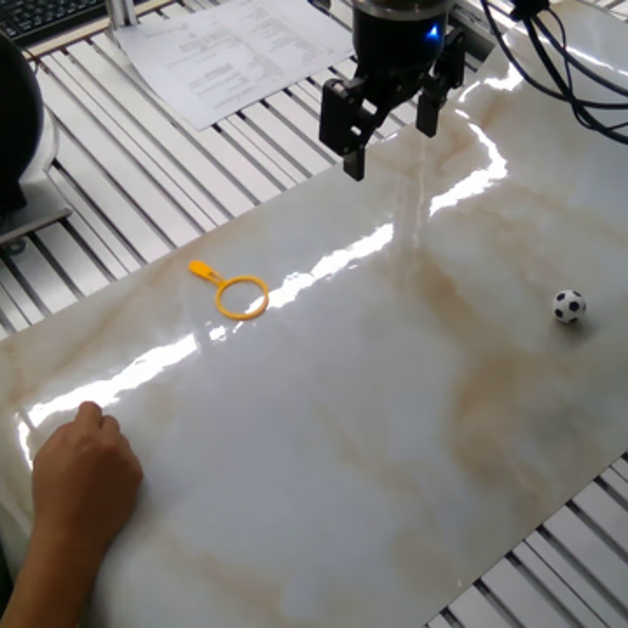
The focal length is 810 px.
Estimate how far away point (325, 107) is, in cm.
65.9
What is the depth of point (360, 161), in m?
0.705
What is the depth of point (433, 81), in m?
0.694
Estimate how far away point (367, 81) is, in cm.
64.9
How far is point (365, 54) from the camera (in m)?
0.636
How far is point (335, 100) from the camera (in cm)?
64.5
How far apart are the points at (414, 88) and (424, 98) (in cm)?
4.9
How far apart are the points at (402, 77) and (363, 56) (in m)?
0.045
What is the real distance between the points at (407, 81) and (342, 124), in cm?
7.2
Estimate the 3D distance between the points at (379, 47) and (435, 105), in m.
0.122
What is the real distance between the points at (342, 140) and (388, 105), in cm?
4.8
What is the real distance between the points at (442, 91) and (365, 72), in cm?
9.9
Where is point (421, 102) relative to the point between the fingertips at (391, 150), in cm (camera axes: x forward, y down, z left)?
-0.2, -4.5, -2.7
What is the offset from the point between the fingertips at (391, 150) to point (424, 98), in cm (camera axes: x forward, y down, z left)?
-0.7, -4.6, -3.0
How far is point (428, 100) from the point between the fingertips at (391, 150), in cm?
5.6
